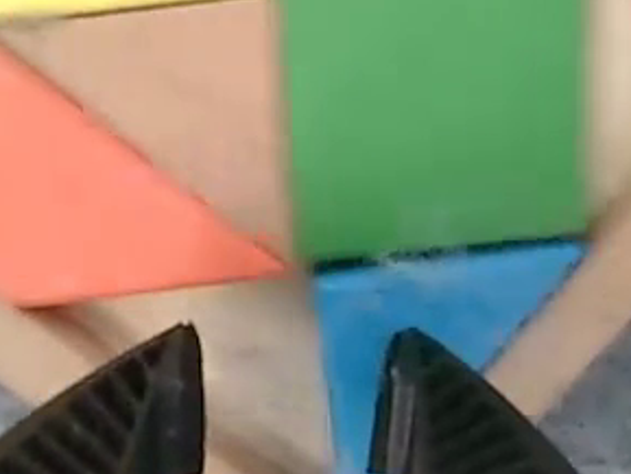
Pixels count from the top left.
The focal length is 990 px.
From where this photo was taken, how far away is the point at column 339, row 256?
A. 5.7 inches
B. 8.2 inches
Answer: A
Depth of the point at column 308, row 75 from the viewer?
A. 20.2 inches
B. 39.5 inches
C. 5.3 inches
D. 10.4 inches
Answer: C
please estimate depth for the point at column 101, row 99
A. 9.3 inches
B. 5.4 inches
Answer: B
